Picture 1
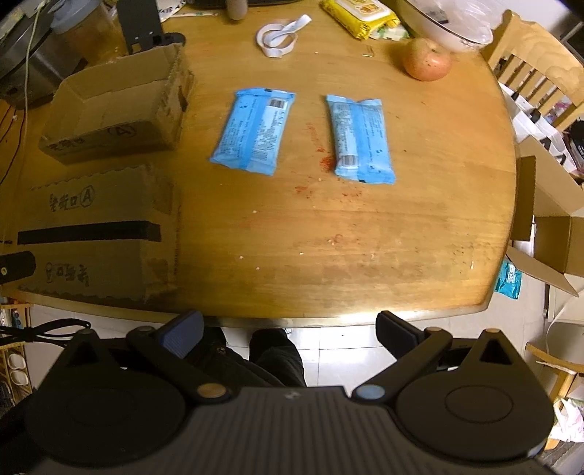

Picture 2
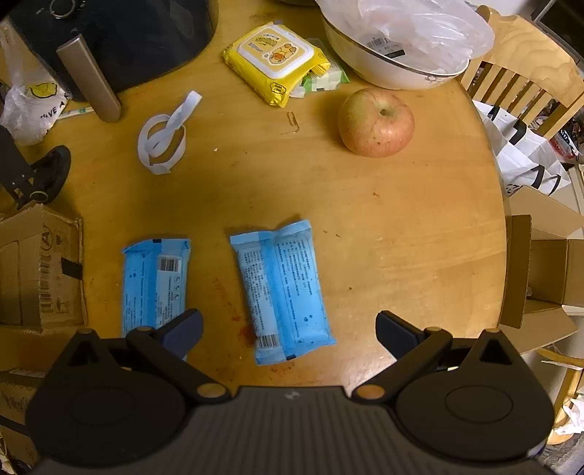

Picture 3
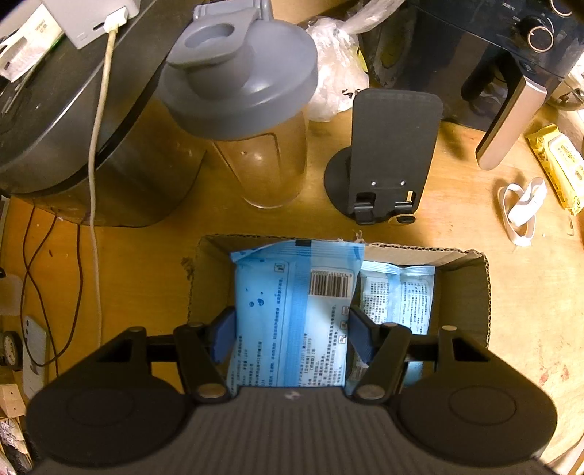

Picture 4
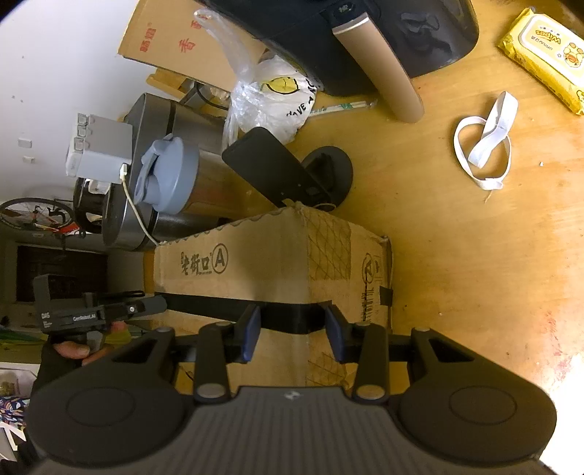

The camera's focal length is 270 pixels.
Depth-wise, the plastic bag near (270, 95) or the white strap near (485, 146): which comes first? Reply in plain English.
The white strap is nearer.
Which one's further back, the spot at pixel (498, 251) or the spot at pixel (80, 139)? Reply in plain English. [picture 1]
The spot at pixel (498, 251).
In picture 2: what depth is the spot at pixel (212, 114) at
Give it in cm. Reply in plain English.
I'd say 28.5 cm.
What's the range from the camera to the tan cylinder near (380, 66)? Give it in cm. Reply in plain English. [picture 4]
Approximately 17.7 cm.
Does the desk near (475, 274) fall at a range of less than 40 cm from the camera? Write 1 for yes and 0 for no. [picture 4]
1
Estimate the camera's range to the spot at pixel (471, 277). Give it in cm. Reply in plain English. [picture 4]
Looks like 21.5 cm.
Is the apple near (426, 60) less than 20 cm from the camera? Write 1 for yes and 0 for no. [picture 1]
0
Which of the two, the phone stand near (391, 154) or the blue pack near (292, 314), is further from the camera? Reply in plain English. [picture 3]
That's the phone stand.
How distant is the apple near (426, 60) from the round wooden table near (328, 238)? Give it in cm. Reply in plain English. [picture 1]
~29.4 cm
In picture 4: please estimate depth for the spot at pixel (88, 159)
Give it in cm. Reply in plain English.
That's 26.9 cm.
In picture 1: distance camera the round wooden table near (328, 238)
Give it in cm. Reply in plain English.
About 31.0 cm from the camera.
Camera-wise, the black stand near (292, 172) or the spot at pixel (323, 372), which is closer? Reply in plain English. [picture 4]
The spot at pixel (323, 372) sits closer.
